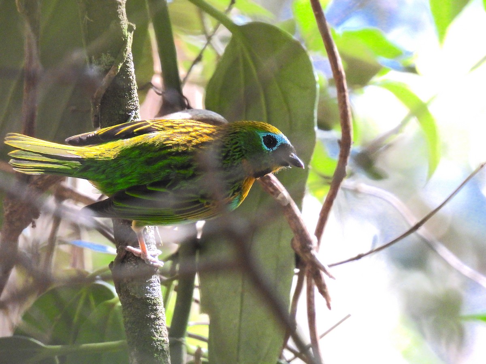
Give the depth of the thin twig at [294, 223] relative to the camera. Measure in m. Round it. Just the number.
0.28
Please estimate how far the thin twig at [294, 223] lies from the blurred leaf at [62, 312]. Measure in m. Round it. Just the number.
0.12
What's the z-distance of the blurred leaf at [62, 312] from the camera (m)? Round it. Just the number.
0.31
